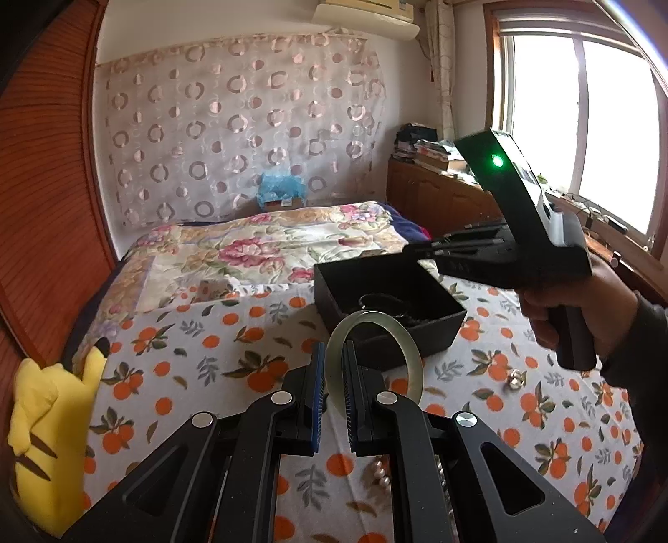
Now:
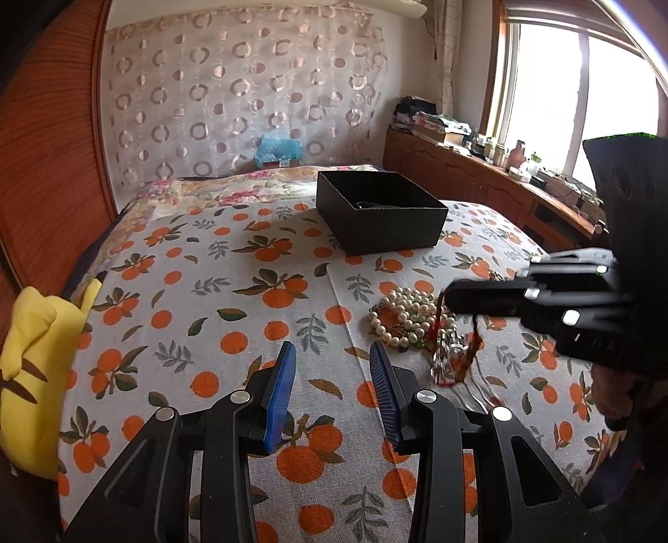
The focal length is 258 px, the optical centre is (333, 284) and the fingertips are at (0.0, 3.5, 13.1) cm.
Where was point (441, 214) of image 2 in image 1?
[457, 319]
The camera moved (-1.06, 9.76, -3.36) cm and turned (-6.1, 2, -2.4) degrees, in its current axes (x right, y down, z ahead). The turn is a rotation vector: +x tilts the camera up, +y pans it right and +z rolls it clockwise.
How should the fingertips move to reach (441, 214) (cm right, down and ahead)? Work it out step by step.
Match in image 1: (457, 319)
Lens distortion: too large to triangulate
Depth by eye ≈ 27.6 cm
Right of the camera ≈ 12.7 cm
Down from the camera ≈ -8.3 cm
Offset = (right, down, depth) - fingertips = (12.7, -8.3, 27.6) - (0.0, 3.5, 13.1) = (12.7, -11.8, 14.5) cm
Would the fingertips close on that exact spot? no
